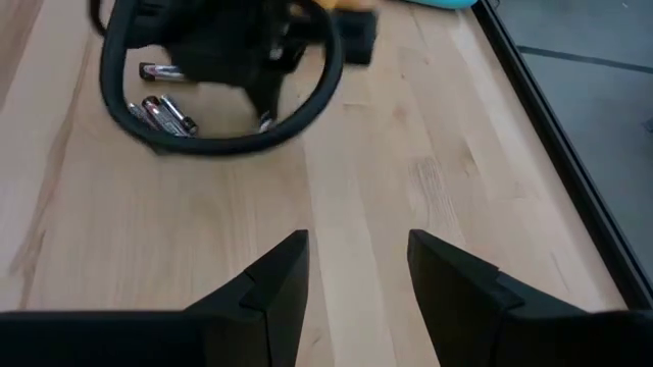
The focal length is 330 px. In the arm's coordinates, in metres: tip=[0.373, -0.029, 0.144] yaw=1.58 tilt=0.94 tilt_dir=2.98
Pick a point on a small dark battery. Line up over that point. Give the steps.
Small dark battery: at (168, 102)
Where the gripper would land: (293, 322)
Offset right in the image ≈ -0.120 m
Offset up in the image ≈ 0.167 m
Image right, in the arm's axes = (cos(yaw), sin(yaw)) = (cos(1.58), sin(1.58)) = (-0.009, 1.000)
Image up, in the arm's axes = (-sin(yaw), cos(yaw)) = (-1.000, -0.009)
Move = offset right × image right + offset up × image up = -0.120 × (-0.009, 1.000) + 0.167 × (-1.000, -0.009) = (-0.166, -0.122) m
Target = tip + move = (0.373, -0.029) + (-0.166, -0.122) = (0.207, -0.151) m
Length of the move = √((-0.166)² + (-0.122)²) = 0.206 m
Lined up before the move (within 0.02 m)? 0.206 ≥ 0.02, so no
